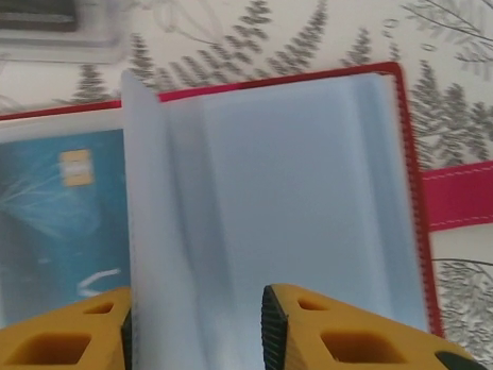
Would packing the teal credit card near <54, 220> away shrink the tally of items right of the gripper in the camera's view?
no

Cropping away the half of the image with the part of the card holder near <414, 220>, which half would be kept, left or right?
left

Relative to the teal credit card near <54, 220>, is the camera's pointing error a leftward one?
no

